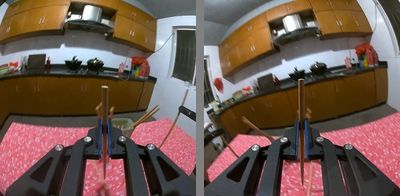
What depth would a depth sensor at the camera report for the red floral desk near (x=37, y=143)? 0.320 meters.
distance from camera to pixel (x=116, y=158)? 0.067 meters.
Estimate the distance between the camera and pixel (x=131, y=63). 2.024 meters.
